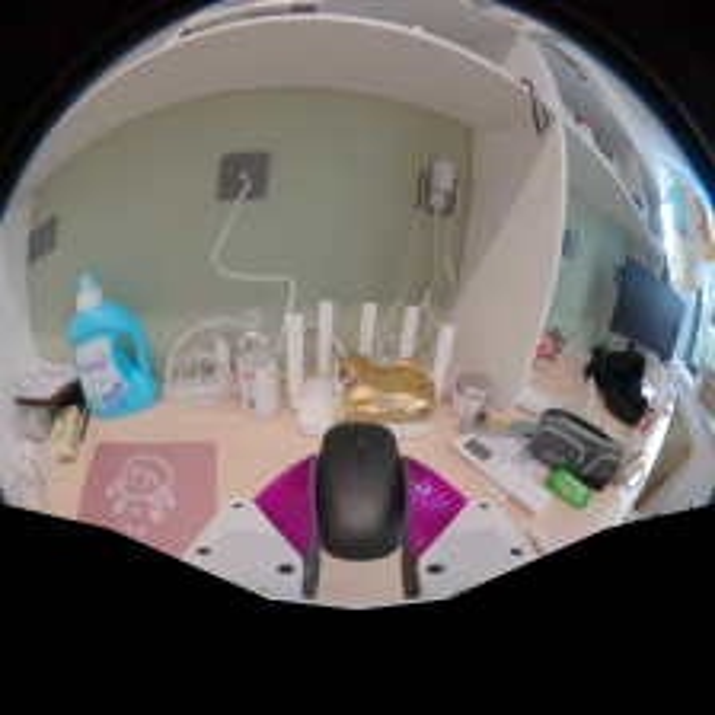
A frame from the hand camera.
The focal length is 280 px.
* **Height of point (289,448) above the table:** 0.0 centimeters
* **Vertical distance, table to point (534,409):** 1.8 centimeters
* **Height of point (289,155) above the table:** 44.7 centimeters
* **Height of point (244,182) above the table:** 39.3 centimeters
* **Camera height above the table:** 32.3 centimeters
